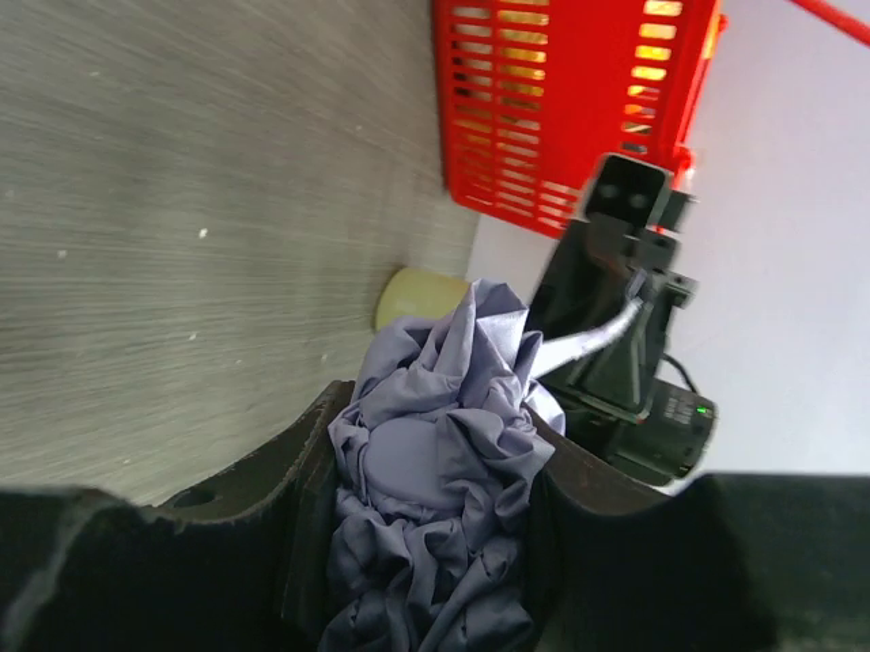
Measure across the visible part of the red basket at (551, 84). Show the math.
Physical size ≈ 23.8 cm
Edge pixels: (442, 118), (692, 118)
Size in pixels = 692 - 442 = 250 px
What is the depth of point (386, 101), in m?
0.448
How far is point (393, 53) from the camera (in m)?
0.437
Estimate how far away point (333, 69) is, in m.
0.371
